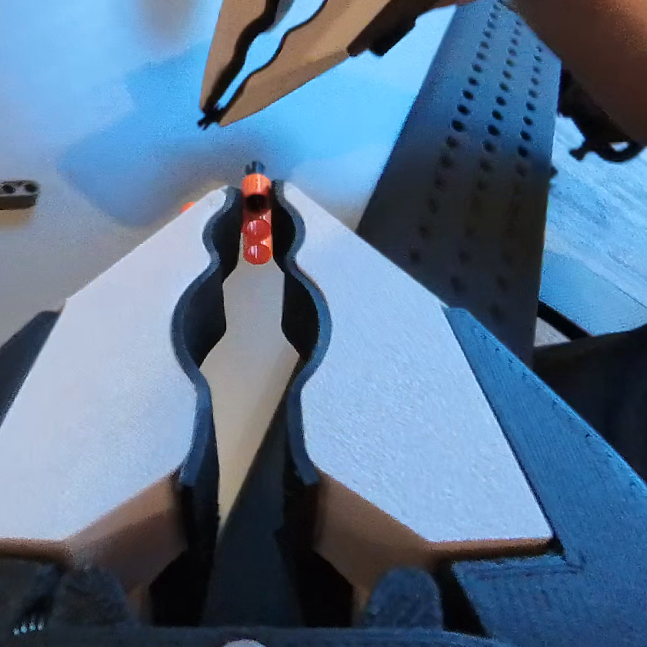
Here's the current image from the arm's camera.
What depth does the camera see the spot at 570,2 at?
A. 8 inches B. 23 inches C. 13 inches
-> C
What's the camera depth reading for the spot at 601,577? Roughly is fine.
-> 3 inches
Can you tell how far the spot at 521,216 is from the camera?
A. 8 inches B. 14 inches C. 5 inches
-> B
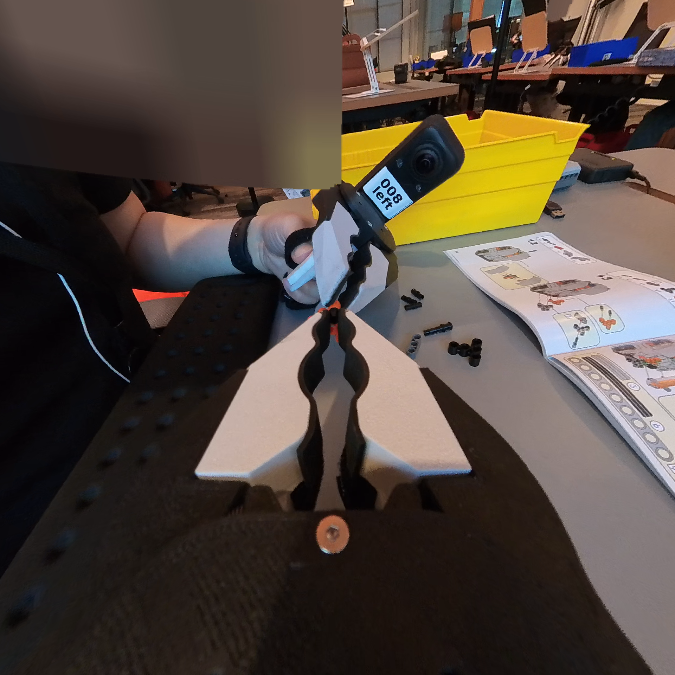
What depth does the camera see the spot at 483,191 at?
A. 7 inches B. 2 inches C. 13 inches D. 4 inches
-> C
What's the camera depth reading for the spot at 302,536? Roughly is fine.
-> 2 inches
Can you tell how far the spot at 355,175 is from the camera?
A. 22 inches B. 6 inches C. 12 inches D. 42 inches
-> C
